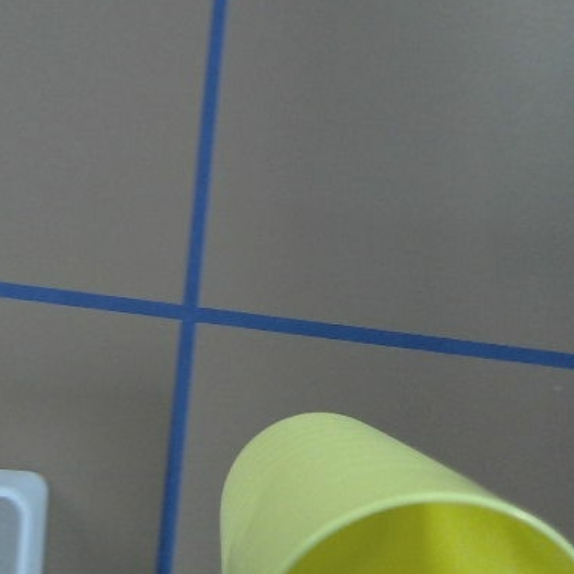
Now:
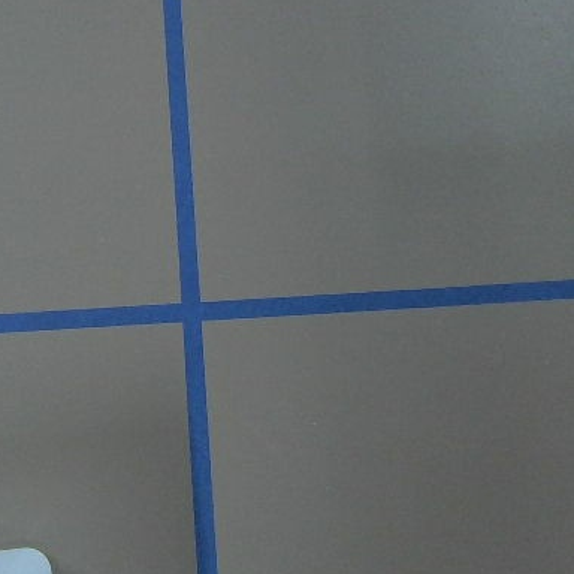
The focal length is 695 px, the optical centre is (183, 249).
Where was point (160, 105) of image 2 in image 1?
[194, 141]
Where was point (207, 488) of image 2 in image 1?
[177, 455]
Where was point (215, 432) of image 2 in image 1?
[192, 412]
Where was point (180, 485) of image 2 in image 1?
[157, 448]
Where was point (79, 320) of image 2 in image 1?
[99, 304]
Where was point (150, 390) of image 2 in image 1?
[146, 370]
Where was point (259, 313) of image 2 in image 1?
[244, 324]
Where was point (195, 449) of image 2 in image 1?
[173, 422]
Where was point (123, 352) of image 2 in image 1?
[130, 335]
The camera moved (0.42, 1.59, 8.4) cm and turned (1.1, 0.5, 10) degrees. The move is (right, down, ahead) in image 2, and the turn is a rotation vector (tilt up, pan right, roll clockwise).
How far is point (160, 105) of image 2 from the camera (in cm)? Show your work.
Match in image 1: (194, 141)
Lens distortion: small
With the camera's turn undone = (194, 141) rotated by (-1.1, -0.5, -10) degrees = (170, 155)
Shift in y = 155 - 105 = 50 px
Pixels from centre = 155 - 249 = -94 px
Depth = (focal length * move down - pixels from centre * move ahead) / shift = (695 * 1.59 - (-94) * 8.4) / 50 = (1105.05 - (-789.6)) / 50 = 1894.65 / 50 = 37.9 cm
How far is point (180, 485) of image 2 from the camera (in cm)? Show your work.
Match in image 1: (157, 448)
Lens distortion: small
With the camera's turn undone = (157, 448) rotated by (-1.1, -0.5, -10) degrees = (187, 465)
Shift in y = 465 - 485 = -20 px
Pixels from centre = 465 - 249 = 216 px
Depth = (focal length * move down - pixels from centre * move ahead) / shift = (695 * 1.59 - 216 * 8.4) / (-20) = (1105.05 - 1814.4) / (-20) = -709.35 / (-20) = 35.5 cm
